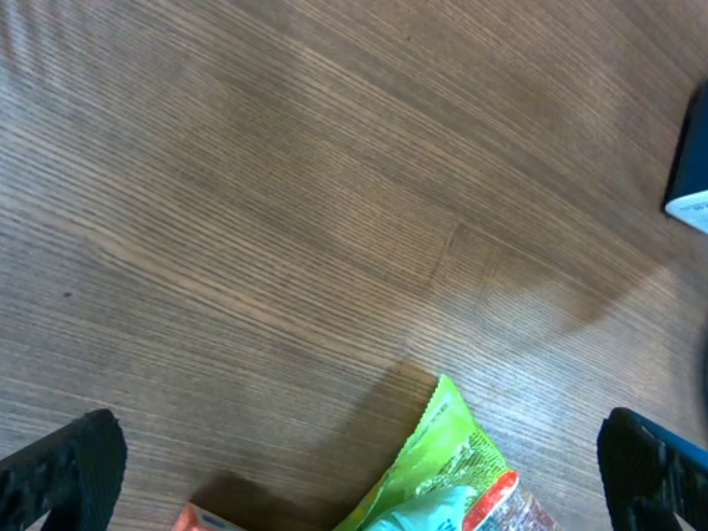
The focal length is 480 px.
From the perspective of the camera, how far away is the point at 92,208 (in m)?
0.207

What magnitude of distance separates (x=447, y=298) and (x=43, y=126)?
0.697 feet

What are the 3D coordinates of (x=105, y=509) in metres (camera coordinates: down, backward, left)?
(0.046, -0.090, 0.047)

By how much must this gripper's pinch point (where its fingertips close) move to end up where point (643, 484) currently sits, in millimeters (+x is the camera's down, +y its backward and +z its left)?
(4, 15, -49)

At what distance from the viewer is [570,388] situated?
1.034 ft

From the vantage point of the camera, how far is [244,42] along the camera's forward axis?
0.749 feet

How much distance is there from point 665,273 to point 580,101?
0.477ft

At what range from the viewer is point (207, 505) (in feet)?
0.755

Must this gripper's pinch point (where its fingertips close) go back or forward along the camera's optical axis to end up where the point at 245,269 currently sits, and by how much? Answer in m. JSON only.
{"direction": "forward", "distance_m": 0.138}

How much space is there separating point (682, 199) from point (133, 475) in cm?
37.0

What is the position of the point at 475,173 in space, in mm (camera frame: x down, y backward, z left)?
(-54, -280, -72)

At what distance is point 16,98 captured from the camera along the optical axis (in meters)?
0.196

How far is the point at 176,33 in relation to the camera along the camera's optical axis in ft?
0.713

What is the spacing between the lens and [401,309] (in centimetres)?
26.5

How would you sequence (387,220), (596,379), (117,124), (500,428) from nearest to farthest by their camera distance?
(117,124)
(387,220)
(500,428)
(596,379)

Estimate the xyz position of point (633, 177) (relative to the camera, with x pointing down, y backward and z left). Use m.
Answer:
(-0.062, -0.330, -0.196)

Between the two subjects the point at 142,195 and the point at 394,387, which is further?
the point at 394,387

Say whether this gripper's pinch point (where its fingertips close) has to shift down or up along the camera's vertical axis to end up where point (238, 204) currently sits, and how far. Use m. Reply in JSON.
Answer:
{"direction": "up", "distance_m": 0.063}

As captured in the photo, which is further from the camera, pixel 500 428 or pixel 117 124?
pixel 500 428

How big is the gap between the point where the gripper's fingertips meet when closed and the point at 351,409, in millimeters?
167

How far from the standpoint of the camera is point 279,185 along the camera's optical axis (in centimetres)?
23.7

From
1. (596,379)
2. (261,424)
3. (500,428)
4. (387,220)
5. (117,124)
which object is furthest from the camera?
(596,379)

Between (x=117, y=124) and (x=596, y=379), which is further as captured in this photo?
(x=596, y=379)

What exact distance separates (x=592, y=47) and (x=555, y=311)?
176 millimetres

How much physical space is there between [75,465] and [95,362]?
0.477 ft

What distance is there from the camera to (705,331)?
36.8 cm

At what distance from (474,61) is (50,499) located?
0.921ft
